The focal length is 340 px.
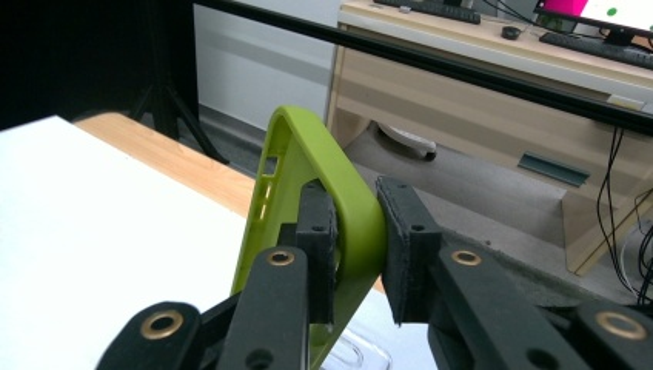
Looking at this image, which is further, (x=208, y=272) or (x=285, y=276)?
(x=208, y=272)

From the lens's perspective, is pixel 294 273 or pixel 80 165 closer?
pixel 294 273

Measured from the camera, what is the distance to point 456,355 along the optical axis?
0.065m

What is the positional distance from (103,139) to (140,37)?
101.7cm

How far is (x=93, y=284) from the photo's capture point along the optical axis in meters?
0.343

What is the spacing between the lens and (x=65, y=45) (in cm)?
118.8

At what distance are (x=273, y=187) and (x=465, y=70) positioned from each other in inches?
33.85

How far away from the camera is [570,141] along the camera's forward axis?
1.121 m

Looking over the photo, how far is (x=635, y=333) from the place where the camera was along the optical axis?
0.053m

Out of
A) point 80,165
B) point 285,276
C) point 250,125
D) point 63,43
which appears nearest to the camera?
point 285,276

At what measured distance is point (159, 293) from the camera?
346 mm

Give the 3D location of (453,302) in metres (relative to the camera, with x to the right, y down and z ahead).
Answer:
(0.024, 0.022, 0.062)

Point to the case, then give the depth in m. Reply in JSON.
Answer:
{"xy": [359, 227], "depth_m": 0.088}

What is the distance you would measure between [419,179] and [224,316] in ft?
5.795

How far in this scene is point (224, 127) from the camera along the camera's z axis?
6.298 ft

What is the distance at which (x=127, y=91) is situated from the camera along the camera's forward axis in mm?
1484

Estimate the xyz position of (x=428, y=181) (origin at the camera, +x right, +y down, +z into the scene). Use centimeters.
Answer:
(54.1, -1.7, 175.0)

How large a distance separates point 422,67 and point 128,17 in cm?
119.9
